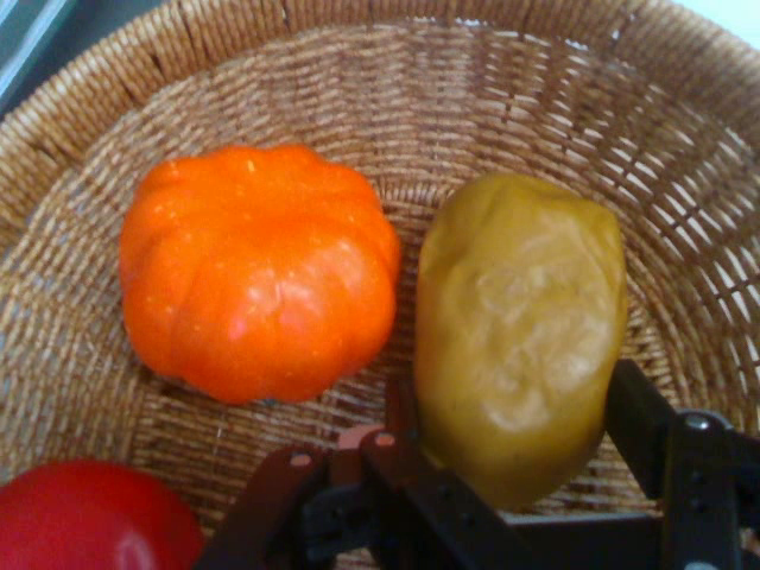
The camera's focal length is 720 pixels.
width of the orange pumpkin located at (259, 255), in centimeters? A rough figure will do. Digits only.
7

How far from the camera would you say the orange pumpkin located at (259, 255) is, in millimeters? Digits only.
178

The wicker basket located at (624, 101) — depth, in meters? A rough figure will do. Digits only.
0.21

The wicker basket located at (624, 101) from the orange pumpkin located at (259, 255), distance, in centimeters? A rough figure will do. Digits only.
12

